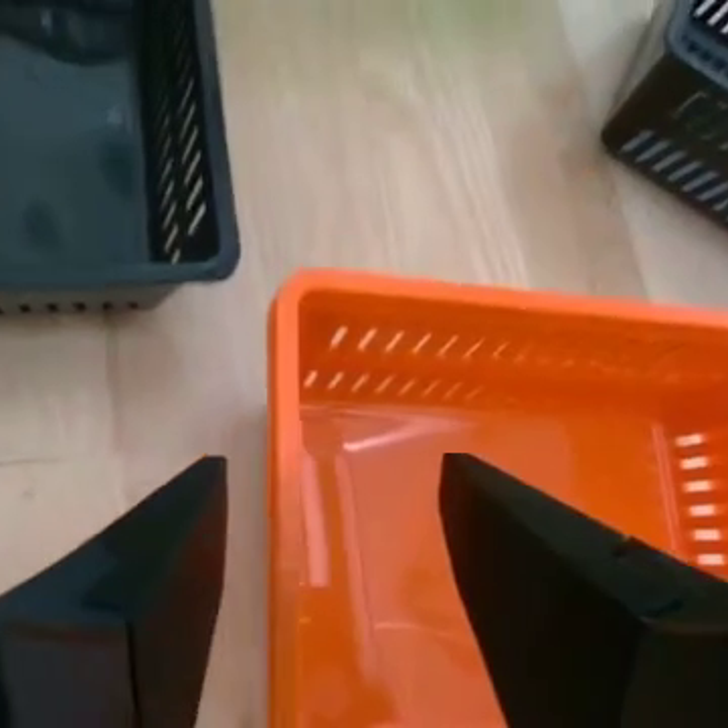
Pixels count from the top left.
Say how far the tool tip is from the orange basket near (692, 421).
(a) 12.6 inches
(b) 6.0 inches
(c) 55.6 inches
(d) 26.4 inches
b
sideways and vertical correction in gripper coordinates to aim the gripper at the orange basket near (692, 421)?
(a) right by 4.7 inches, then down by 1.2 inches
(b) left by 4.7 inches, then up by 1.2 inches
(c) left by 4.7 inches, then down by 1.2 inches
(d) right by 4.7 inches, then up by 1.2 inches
a
